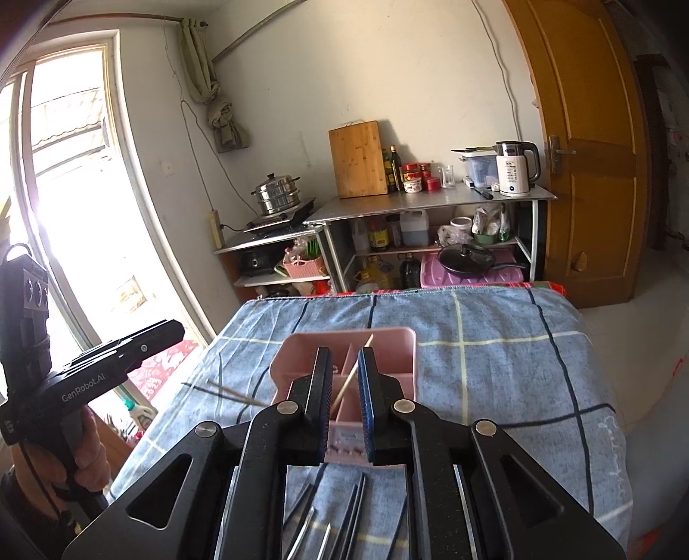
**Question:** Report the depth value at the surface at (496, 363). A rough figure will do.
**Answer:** 33 centimeters.

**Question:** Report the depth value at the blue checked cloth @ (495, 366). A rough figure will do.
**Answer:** 33 centimeters.

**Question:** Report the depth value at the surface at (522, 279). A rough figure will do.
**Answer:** 106 centimeters.

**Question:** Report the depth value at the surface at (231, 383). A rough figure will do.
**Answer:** 44 centimeters.

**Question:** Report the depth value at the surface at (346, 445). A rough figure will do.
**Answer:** 25 centimeters.

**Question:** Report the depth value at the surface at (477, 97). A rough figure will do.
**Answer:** 103 centimeters.

